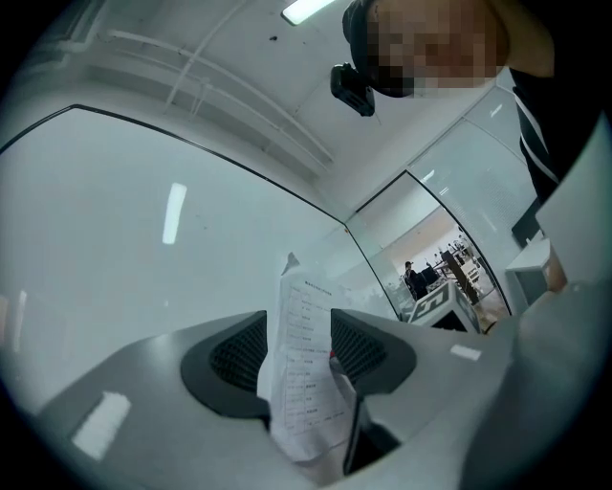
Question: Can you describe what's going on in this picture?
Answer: A wide-angle view from a gripper shows a printed white sheet between its two jaws, with a big pale panel behind it. A person wearing dark headgear leans in at the top right, their face blurred out. Beyond an opening on the right, another person in dark clothes can be seen in a bright room.

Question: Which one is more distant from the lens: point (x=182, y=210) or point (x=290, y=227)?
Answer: point (x=290, y=227)

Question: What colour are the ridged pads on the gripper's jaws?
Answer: The ridged pads are black.

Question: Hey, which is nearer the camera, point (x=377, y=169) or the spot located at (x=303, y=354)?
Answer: the spot located at (x=303, y=354)

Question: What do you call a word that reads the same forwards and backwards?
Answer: It is called a palindrome.

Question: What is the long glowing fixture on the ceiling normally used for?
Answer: It is normally used to light up the room.

